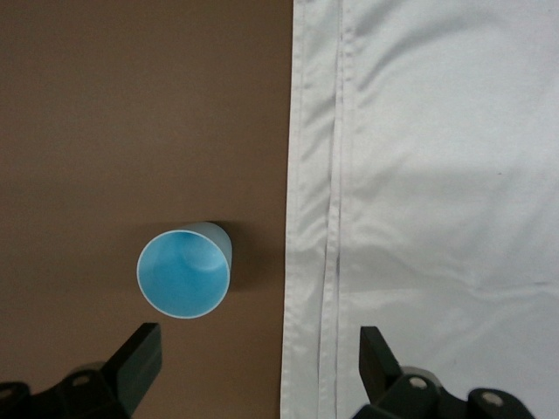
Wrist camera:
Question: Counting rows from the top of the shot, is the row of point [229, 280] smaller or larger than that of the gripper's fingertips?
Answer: smaller

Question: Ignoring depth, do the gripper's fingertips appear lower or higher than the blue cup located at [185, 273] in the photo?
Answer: lower

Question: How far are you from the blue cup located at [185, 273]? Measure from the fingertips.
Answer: ~0.201 meters

